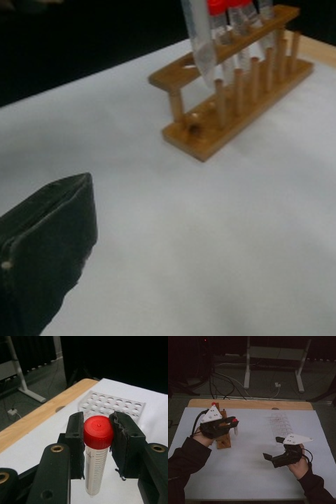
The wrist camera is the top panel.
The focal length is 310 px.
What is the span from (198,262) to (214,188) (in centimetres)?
8.1

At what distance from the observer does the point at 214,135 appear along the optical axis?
33.7 cm

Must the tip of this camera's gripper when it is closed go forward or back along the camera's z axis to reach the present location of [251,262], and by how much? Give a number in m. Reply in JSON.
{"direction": "forward", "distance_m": 0.129}

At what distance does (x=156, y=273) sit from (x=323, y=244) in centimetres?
14.0

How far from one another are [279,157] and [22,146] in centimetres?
31.5

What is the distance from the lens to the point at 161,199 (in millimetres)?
306

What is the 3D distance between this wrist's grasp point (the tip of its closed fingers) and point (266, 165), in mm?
215

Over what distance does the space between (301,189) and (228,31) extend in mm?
203

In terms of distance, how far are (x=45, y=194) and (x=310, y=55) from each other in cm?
53.9

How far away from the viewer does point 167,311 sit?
0.741 ft

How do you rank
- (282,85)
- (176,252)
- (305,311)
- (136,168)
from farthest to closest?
(282,85) → (136,168) → (176,252) → (305,311)

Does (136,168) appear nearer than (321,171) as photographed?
No

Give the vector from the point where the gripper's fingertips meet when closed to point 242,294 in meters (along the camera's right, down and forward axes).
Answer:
(0.031, 0.089, 0.112)

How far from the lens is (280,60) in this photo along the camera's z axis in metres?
0.370

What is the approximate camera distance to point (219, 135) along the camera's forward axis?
1.103ft

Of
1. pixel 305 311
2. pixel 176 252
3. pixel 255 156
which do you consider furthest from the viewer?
pixel 255 156

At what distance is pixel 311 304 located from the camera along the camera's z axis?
0.206m

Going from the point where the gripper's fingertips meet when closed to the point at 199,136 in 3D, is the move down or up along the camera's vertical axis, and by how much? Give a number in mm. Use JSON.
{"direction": "up", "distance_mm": 42}

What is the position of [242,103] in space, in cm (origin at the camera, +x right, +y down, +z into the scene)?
(9.2, -8.0, 36.5)

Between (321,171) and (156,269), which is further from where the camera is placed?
(321,171)

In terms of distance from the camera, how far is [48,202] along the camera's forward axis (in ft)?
0.250

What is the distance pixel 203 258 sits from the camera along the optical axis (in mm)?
250

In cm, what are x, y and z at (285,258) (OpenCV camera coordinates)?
(9.4, 7.3, 23.5)

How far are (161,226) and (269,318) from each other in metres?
0.120

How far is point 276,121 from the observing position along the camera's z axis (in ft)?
1.174

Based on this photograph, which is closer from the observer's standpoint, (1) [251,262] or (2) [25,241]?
(2) [25,241]

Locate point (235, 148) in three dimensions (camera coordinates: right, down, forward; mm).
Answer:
(77, -21, 337)
